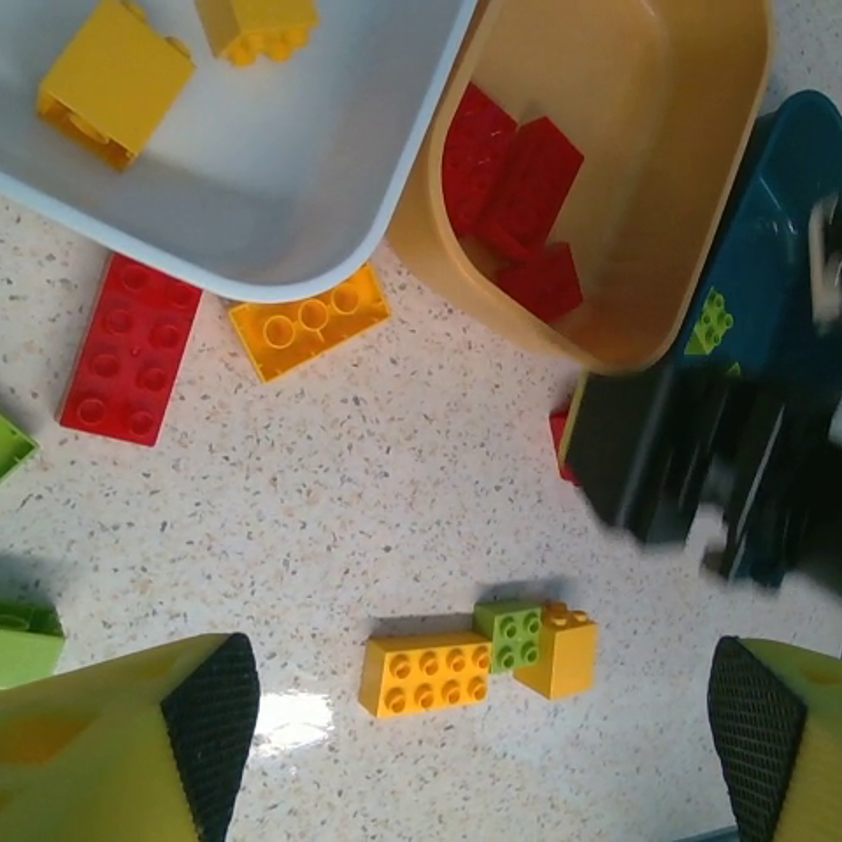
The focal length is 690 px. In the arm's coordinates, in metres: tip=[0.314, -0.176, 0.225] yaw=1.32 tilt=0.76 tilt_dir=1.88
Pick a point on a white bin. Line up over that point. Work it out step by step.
White bin: at (265, 195)
Where the gripper would land: (138, 467)
Offset right in the picture: about 0.052 m
Offset up in the picture: about 0.108 m
Picture right, in the arm's axes = (cos(yaw), sin(yaw)) = (cos(1.32), sin(1.32)) = (0.248, 0.969)
Picture up, in the arm's axes = (-sin(yaw), cos(yaw)) = (-0.969, 0.248)
Move = offset right * picture right + offset up * picture up = 0.052 * (0.248, 0.969) + 0.108 * (-0.969, 0.248) = (-0.092, 0.077) m
Goal = tip + move = (0.314, -0.176) + (-0.092, 0.077) = (0.222, -0.099) m
Distance to move = sqrt((-0.092)^2 + 0.077^2) = 0.120 m
Lined up before moving (within 0.02 m)? 0.120 >= 0.02, so no
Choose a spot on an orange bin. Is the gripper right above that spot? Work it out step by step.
Orange bin: at (649, 195)
Where the gripper would land: (138, 467)
Offset right in the picture: about 0.271 m
Offset up in the picture: about 0.134 m
Picture right, in the arm's axes = (cos(yaw), sin(yaw)) = (cos(1.32), sin(1.32)) = (0.248, 0.969)
Picture up, in the arm's axes = (-sin(yaw), cos(yaw)) = (-0.969, 0.248)
Move = offset right * picture right + offset up * picture up = 0.271 * (0.248, 0.969) + 0.134 * (-0.969, 0.248) = (-0.063, 0.296) m
Goal = tip + move = (0.314, -0.176) + (-0.063, 0.296) = (0.251, 0.120) m
Distance to move = sqrt((-0.063)^2 + 0.296^2) = 0.303 m
Lined up (within 0.02 m)? 0.303 >= 0.02, so no
